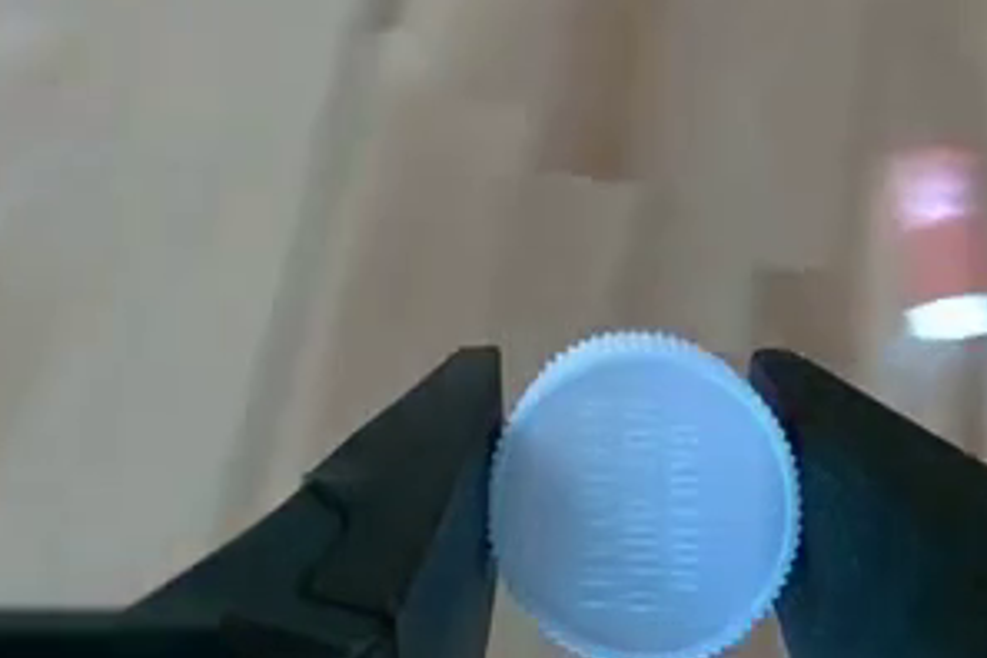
Would you mind estimating how wide the white cap at <646, 506> is?
2.6 cm
Tell me the distance from the viewpoint to the white cap at <646, 506>.
8.9 cm
